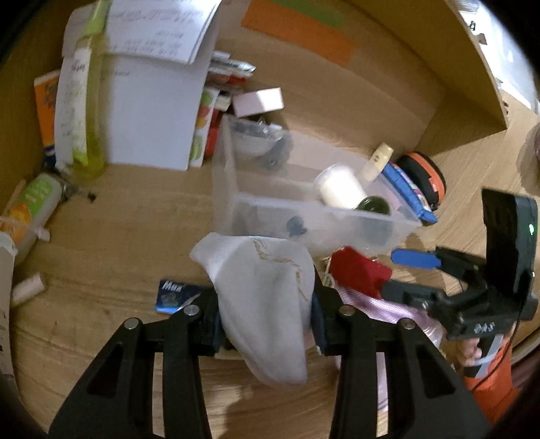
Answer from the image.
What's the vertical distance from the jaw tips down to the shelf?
4.8 cm.
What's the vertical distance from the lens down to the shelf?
15.5 cm.
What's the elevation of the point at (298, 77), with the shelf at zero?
15.1 cm.
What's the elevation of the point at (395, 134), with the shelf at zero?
13.6 cm.
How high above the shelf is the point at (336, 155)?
6.3 cm.
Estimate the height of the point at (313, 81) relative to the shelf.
15.4 cm.
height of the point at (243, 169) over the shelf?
0.0 cm.
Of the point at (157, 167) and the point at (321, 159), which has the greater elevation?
The point at (321, 159).
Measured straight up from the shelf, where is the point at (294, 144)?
5.9 cm.
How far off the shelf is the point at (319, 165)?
3.7 cm.
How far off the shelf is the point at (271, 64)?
15.7 cm.
